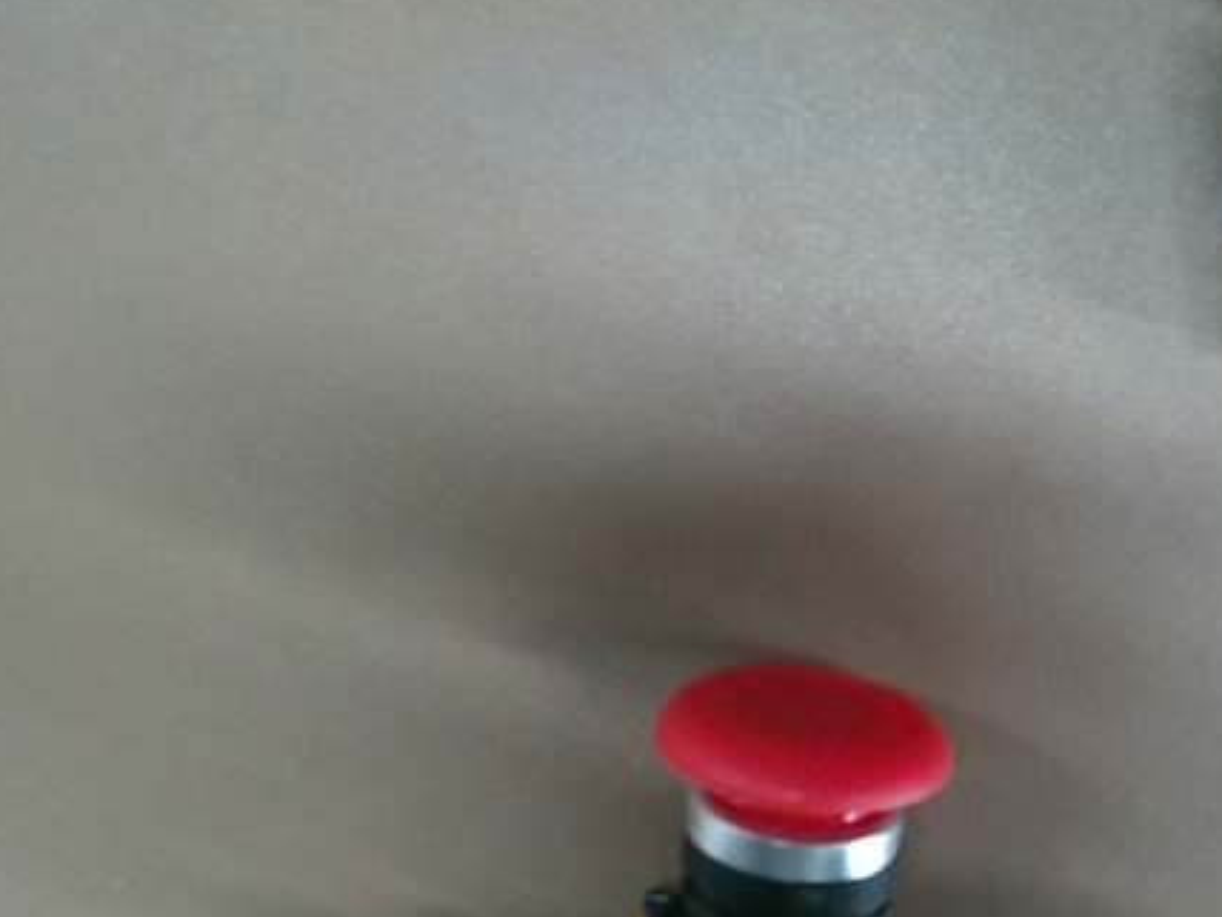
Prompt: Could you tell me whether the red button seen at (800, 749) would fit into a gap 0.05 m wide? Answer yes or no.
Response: Yes.

